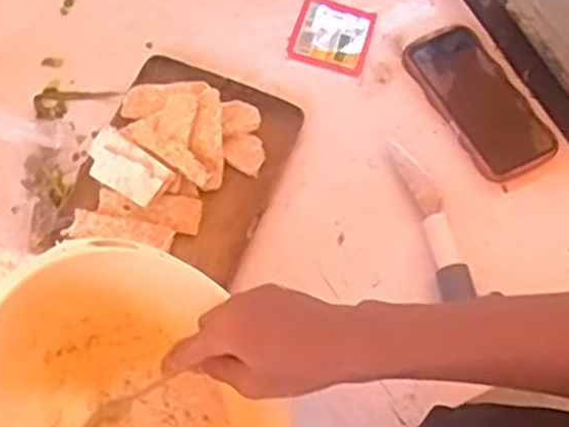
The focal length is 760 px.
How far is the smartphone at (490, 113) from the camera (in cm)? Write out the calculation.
Opposite edges: (430, 35), (529, 171)
True size across the view ~ 16.3 cm
Size in pixels = sqrt((529 - 430)**2 + (171 - 35)**2) = 168 px
Depth = focal length * true size / size in pixels = 760 * 16.3 / 168 = 73.7 cm
